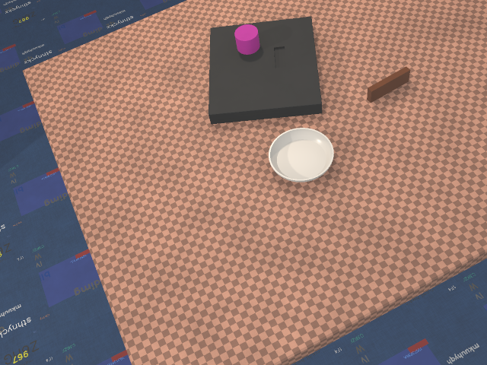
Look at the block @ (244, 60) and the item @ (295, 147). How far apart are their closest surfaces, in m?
0.034

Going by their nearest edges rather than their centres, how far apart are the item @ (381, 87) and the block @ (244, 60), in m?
0.064

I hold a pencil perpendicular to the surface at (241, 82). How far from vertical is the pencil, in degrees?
0

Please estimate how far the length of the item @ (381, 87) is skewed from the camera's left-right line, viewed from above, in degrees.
30

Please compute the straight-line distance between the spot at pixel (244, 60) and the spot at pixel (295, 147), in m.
0.168

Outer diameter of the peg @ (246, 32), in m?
0.034

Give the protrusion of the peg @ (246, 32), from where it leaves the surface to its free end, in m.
0.027

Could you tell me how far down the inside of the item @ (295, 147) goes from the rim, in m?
0.013

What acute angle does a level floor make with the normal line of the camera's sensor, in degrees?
56

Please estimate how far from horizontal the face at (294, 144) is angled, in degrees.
1

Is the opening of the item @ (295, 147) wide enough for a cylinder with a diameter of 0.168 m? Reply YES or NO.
NO.

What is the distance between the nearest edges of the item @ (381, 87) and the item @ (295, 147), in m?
0.092

